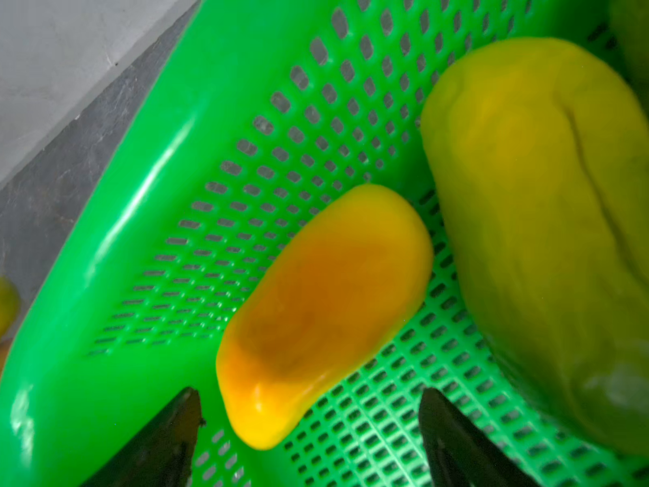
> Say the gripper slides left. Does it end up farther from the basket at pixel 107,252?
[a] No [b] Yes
a
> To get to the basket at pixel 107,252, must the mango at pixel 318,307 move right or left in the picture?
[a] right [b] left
b
